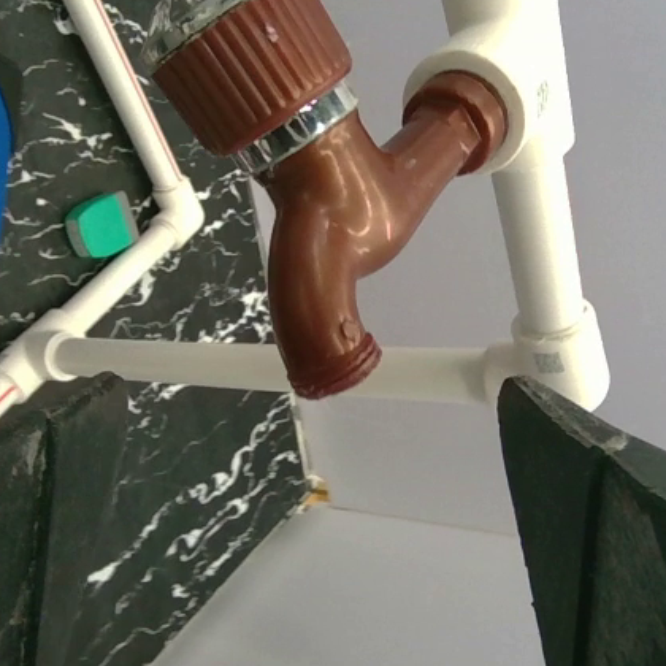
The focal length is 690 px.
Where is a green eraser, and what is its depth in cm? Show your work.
Location: (99, 222)
Opposite edges: (68, 237), (133, 216)
Size in pixels = sqrt((133 - 68)^2 + (237 - 216)^2) = 68 px
Physical size ≈ 5.4 cm
Depth = focal length * physical size / size in pixels = 690 * 5.4 / 68 = 54.8 cm
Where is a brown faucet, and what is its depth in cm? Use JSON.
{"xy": [248, 54], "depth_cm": 12.6}
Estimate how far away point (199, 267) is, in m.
0.654
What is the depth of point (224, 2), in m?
0.124
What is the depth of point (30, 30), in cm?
49.2
